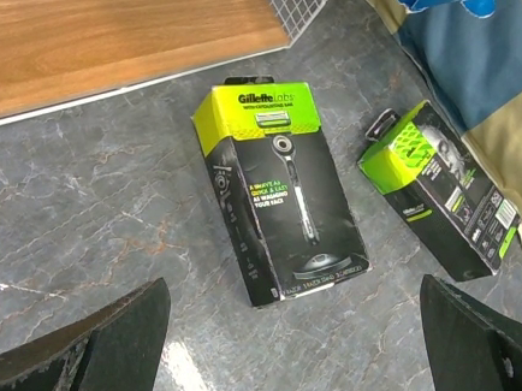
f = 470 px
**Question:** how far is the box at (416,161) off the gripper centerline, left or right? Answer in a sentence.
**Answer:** The left-right offset of the box at (416,161) with respect to the end effector is 122 mm right.

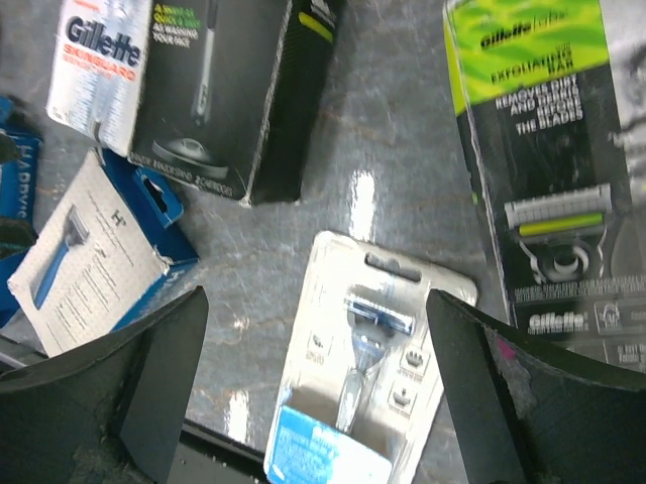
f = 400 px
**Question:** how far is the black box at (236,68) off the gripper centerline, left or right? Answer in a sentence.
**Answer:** The left-right offset of the black box at (236,68) with respect to the end effector is 42 mm left.

